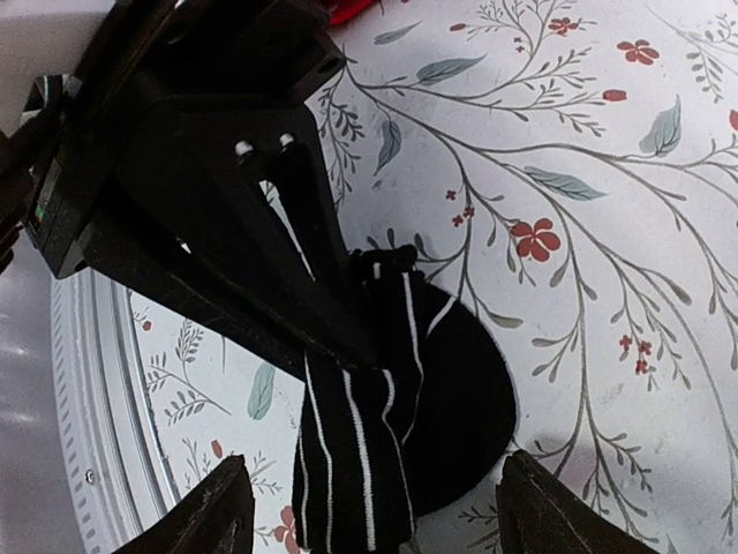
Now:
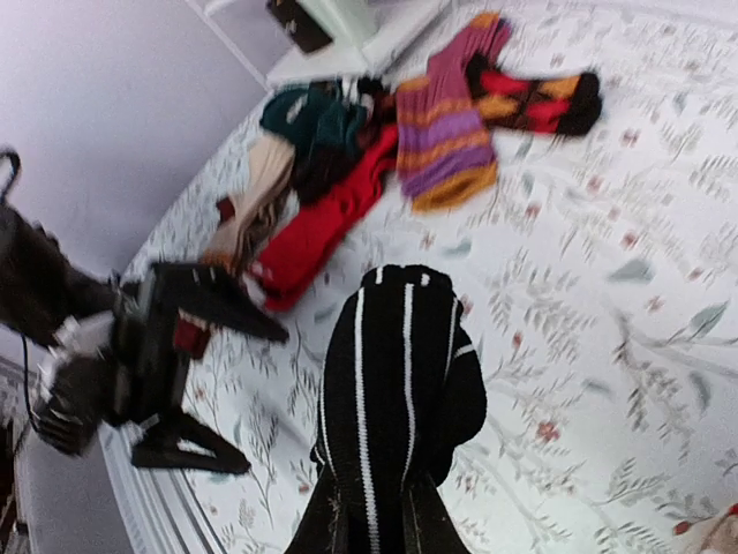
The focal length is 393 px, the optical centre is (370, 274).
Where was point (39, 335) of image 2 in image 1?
moved
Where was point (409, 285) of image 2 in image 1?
moved
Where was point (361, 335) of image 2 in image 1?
moved
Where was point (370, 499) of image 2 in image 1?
on the gripper
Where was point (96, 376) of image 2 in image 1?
moved
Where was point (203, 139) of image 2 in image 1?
out of view
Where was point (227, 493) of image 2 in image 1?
hidden
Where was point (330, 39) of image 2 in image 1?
out of view
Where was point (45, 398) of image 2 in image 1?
moved
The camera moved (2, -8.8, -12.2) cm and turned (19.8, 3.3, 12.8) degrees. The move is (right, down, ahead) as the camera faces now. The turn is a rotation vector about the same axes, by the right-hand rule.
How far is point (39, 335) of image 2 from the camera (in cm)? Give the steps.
Same point in image 1: it moved, so can't triangulate
Depth ≈ 19.8 cm
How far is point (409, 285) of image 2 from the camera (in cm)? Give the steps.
Same point in image 1: it moved, so can't triangulate
Depth ≈ 10.0 cm
